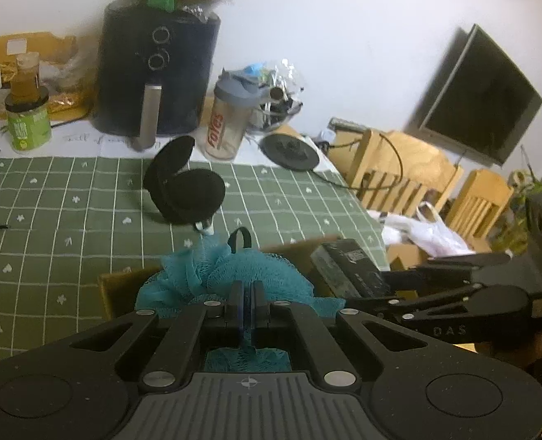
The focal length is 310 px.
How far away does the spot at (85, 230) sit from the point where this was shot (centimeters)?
~41.2 cm.
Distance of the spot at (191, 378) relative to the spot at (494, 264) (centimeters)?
~25.6 cm.
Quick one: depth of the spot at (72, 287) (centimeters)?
~34.5 cm.
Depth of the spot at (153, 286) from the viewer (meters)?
~0.152 m.
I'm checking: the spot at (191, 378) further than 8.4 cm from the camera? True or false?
False.
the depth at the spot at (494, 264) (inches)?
~8.2 in.
